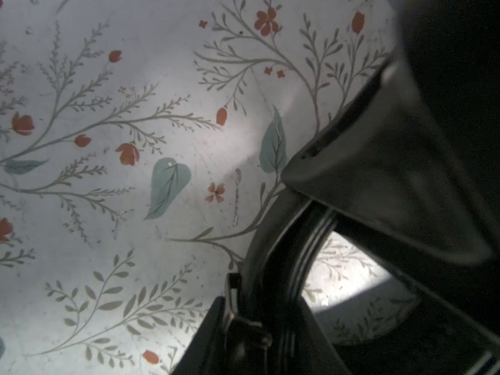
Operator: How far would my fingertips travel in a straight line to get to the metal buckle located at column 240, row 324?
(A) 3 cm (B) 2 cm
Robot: B
